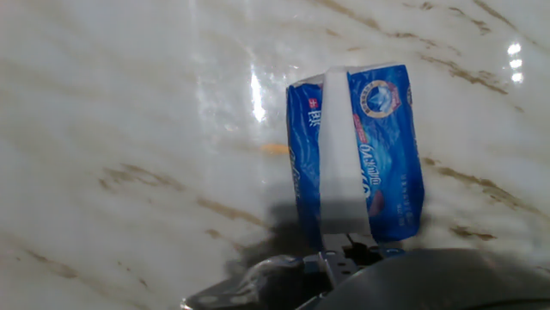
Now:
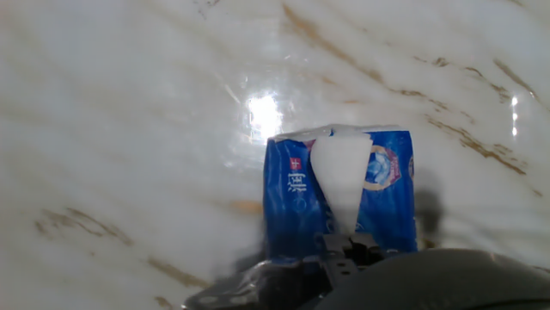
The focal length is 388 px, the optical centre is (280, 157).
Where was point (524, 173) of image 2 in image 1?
[506, 93]
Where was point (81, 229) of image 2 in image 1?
[139, 182]
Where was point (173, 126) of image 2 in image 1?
[204, 87]
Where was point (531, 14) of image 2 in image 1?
out of view
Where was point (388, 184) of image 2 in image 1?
[391, 111]
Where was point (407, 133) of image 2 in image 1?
[404, 66]
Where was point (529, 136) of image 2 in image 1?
[509, 61]
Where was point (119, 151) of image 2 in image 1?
[161, 113]
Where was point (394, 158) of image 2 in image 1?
[394, 89]
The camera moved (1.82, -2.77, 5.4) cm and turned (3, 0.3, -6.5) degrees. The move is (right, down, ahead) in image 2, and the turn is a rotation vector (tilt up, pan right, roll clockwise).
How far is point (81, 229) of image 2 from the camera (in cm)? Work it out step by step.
Match in image 1: (139, 182)
Lens distortion: small
Without the rotation = (139, 182) rotated by (-3, -0.3, 6.5) degrees = (133, 186)
Disparity in x = 133 - 81 = 52 px
Pixels from centre = 133 - 280 = -147 px
Depth = (focal length * move right - pixels from centre * move ahead) / disparity = (388 * 1.82 - (-147) * 5.4) / 52 = (706.16 - (-793.8)) / 52 = 1499.96 / 52 = 28.8 cm
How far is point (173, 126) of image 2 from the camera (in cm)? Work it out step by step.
Match in image 1: (204, 87)
Lens distortion: small
Without the rotation = (204, 87) rotated by (-3, -0.3, 6.5) degrees = (210, 100)
Disparity in x = 210 - 173 = 37 px
Pixels from centre = 210 - 280 = -70 px
Depth = (focal length * move right - pixels from centre * move ahead) / disparity = (388 * 1.82 - (-70) * 5.4) / 37 = (706.16 - (-378)) / 37 = 1084.16 / 37 = 29.3 cm
